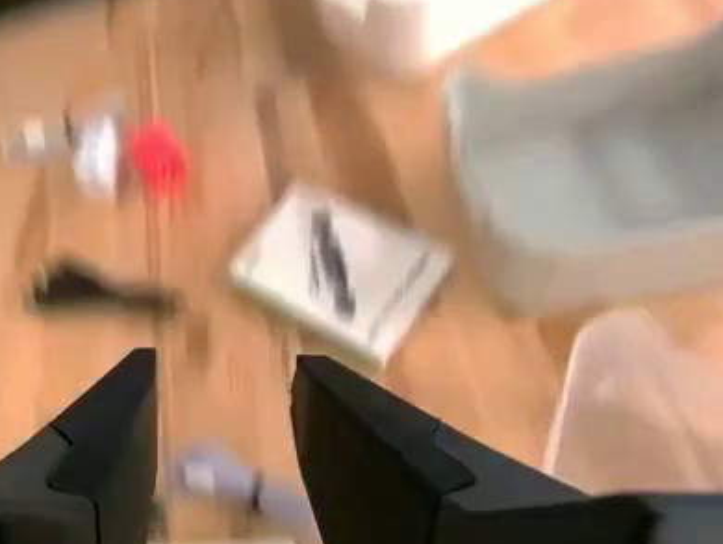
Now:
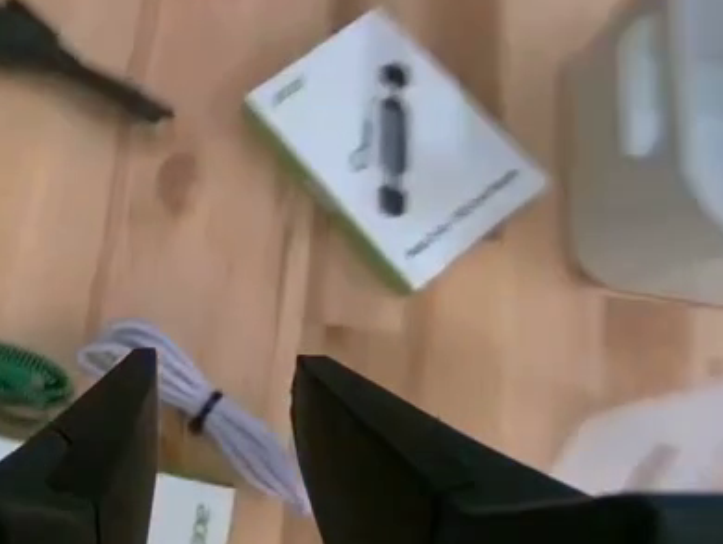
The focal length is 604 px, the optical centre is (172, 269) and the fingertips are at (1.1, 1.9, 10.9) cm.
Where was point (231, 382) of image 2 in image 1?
[270, 463]
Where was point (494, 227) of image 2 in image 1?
[427, 301]
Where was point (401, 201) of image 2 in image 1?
[352, 305]
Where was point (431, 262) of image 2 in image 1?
[386, 340]
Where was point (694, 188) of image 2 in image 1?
[511, 235]
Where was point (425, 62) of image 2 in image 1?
[340, 202]
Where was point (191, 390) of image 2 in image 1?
[243, 477]
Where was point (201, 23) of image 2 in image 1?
[188, 236]
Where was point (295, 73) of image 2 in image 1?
[255, 242]
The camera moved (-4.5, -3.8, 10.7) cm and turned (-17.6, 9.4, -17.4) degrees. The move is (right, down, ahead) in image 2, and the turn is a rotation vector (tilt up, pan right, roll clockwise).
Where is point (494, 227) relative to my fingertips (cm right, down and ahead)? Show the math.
Same point in image 1: (427, 301)
Lens distortion: small
With the camera's turn undone = (427, 301) rotated by (17.6, -9.4, 17.4) degrees = (328, 176)
Disparity in x = 328 - 494 = -166 px
Pixels from centre = 328 - 172 = 156 px
Depth = (focal length * move right - pixels from centre * move ahead) / disparity = (604 * (-4.5) - 156 * 10.7) / (-166) = (-2718 - 1669.2) / (-166) = -4387.2 / (-166) = 26.4 cm
Right of the camera = (x - centre x) * depth / focal length = (494 - 172) * 26.4 / 604 = 14.1 cm
Down from the camera = (y - centre y) * depth / focal length = (227 - 269) * 26.4 / 604 = -1.8 cm
From the fingertips = (right, down, depth) - fingertips = (14.1, -1.8, 26.4) - (1.1, 1.9, 10.9) = (13.0, -3.7, 15.5) cm
Between the fingers? no
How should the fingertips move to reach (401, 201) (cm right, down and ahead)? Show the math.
Same point in image 1: (352, 305)
Lens distortion: small
With the camera's turn undone = (352, 305) rotated by (17.6, -9.4, 17.4) degrees = (261, 158)
Disparity in x = 261 - 401 = -140 px
Pixels from centre = 261 - 172 = 89 px
Depth = (focal length * move right - pixels from centre * move ahead) / disparity = (604 * (-4.5) - 89 * 10.7) / (-140) = (-2718 - 952.3) / (-140) = -3670.3 / (-140) = 26.2 cm
Right of the camera = (x - centre x) * depth / focal length = (401 - 172) * 26.2 / 604 = 9.9 cm
Down from the camera = (y - centre y) * depth / focal length = (201 - 269) * 26.2 / 604 = -2.9 cm
From the fingertips = (right, down, depth) - fingertips = (9.9, -2.9, 26.2) - (1.1, 1.9, 10.9) = (8.8, -4.8, 15.3) cm
Between the fingers? no
